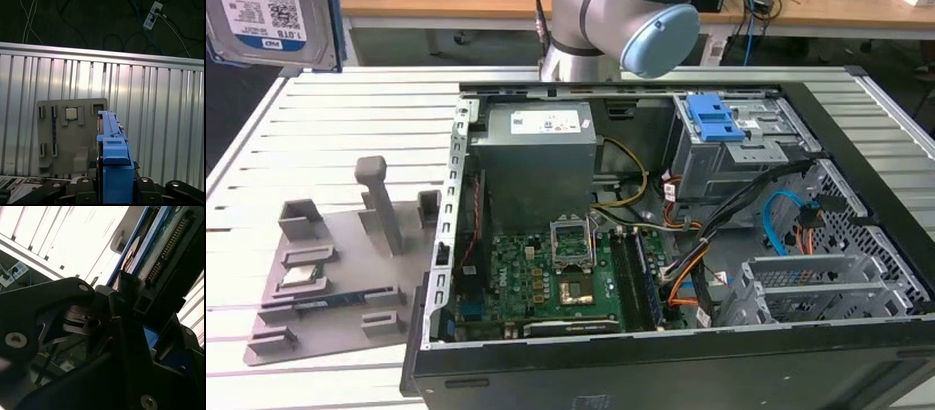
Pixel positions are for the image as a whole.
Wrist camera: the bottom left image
does the camera sit more than 20 centimetres from the disk at x=174, y=247
No.
In this image, which is closer: the point at x=115, y=220 or the point at x=50, y=265?
The point at x=115, y=220.
The point at x=31, y=350 or the point at x=190, y=314: which one is farther away from the camera?
The point at x=190, y=314.
In this picture, how far from the camera is the point at x=120, y=227?
46.5 centimetres.
